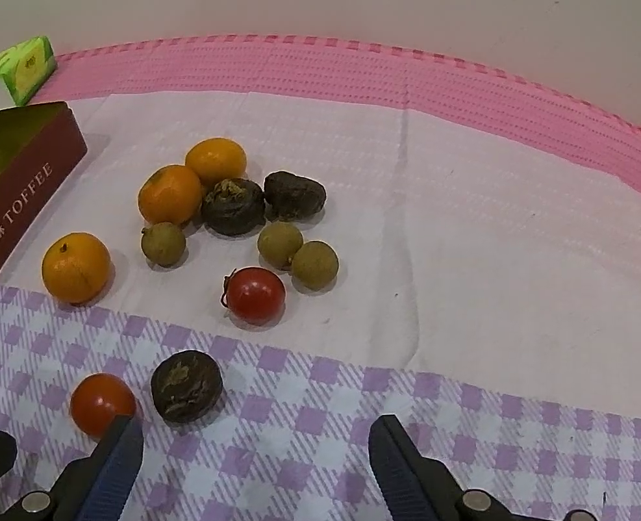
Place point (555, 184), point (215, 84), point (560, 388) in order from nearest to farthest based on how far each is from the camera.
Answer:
point (560, 388) → point (555, 184) → point (215, 84)

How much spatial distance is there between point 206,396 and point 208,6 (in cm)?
48.4

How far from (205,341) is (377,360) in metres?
0.087

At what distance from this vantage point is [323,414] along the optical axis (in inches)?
6.85

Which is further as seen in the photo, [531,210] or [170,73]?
[170,73]

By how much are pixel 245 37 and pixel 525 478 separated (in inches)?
20.46

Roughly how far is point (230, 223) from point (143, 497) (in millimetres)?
155

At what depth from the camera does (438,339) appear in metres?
0.202

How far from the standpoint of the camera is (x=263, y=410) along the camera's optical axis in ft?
0.569

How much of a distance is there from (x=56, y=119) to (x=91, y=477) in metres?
0.292

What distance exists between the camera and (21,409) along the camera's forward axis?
0.157 meters

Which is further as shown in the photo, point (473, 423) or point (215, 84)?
point (215, 84)

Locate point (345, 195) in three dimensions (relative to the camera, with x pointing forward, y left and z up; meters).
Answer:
(0.266, -0.017, 0.043)

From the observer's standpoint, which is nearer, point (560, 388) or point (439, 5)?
point (560, 388)

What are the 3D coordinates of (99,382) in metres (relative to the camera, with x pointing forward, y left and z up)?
(0.151, 0.097, -0.052)

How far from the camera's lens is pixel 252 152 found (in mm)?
294

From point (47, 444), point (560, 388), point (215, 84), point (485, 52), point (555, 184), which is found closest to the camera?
point (47, 444)

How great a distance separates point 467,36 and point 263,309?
1.406ft

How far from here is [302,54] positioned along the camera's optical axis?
0.418 m

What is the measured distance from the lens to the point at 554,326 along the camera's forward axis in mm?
212

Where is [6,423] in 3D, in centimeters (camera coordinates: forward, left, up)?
(15.0, 16.4, -8.2)

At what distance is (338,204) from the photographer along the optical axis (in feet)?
0.854

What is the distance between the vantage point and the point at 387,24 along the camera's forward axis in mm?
422
